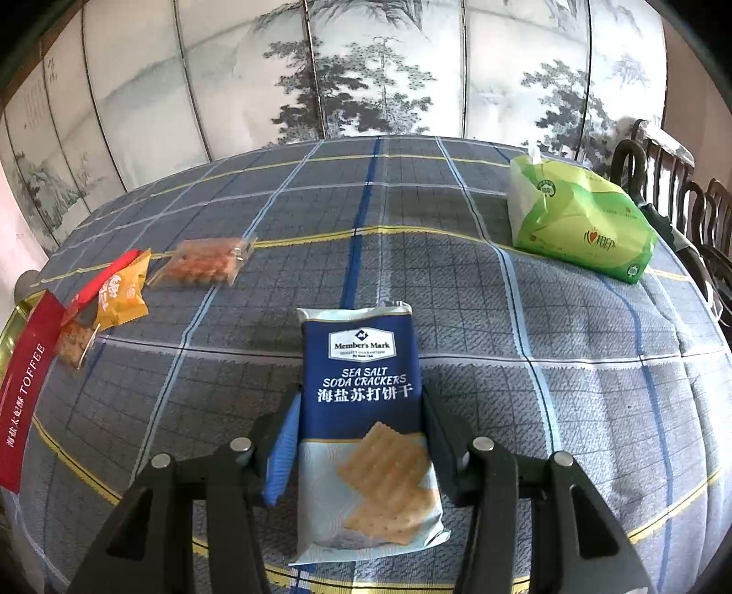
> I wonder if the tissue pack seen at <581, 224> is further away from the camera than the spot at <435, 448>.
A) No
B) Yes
B)
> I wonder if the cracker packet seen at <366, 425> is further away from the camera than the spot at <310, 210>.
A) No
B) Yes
A)
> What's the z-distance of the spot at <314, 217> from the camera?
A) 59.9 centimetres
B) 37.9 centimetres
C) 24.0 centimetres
C)
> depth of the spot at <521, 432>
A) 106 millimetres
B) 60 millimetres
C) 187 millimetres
A)
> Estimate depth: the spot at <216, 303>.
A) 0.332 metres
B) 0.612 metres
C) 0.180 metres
C)
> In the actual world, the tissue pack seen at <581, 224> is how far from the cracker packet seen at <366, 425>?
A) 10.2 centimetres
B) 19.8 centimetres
B)
